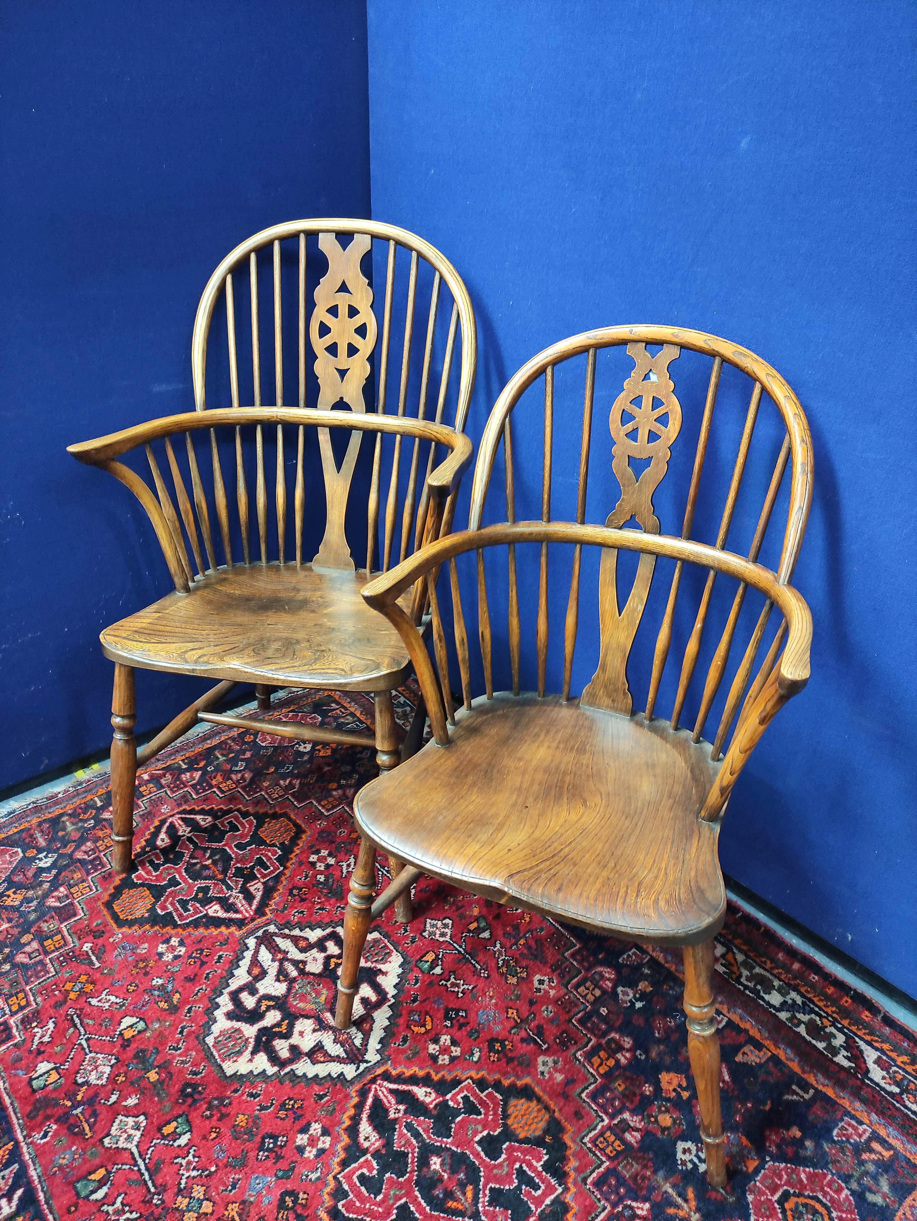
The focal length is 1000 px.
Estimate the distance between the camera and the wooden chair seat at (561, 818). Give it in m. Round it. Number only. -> 1.3
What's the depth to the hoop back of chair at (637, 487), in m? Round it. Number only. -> 1.5
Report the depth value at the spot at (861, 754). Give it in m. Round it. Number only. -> 1.5
